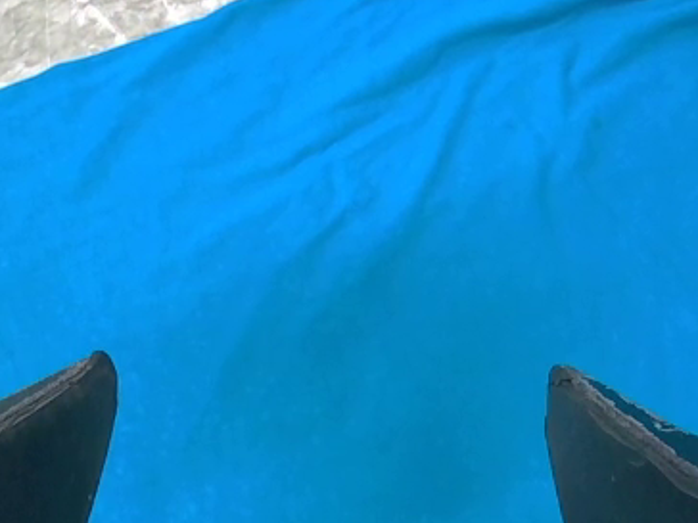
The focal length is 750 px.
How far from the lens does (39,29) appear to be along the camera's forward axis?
1.347ft

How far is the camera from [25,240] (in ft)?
1.182

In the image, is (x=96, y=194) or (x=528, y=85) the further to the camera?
(x=528, y=85)

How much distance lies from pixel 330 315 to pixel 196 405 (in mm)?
74

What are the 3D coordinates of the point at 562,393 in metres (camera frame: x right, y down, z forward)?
(0.039, 0.024, 0.137)

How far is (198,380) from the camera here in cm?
33.9

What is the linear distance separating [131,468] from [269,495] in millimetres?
61

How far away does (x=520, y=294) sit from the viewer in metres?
0.363

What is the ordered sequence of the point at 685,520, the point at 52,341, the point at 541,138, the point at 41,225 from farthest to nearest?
1. the point at 541,138
2. the point at 41,225
3. the point at 52,341
4. the point at 685,520

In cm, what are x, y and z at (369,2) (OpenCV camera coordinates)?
(1.1, -14.5, 42.5)

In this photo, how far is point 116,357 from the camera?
341mm

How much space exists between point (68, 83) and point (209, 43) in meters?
0.077

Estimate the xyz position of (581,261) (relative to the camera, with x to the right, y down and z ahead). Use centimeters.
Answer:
(11.6, 0.0, 37.1)

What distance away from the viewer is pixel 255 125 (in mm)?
391

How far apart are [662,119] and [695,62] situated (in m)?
0.046

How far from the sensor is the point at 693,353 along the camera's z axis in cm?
35.5

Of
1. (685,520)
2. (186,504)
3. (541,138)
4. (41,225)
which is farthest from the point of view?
(541,138)

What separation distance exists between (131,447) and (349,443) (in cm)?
9.6

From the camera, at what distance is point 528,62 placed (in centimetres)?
41.5

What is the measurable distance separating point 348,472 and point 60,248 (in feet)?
0.566

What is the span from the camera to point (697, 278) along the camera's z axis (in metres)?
0.370

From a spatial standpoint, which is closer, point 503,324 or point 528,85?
point 503,324

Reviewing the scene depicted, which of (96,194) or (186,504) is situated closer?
(186,504)
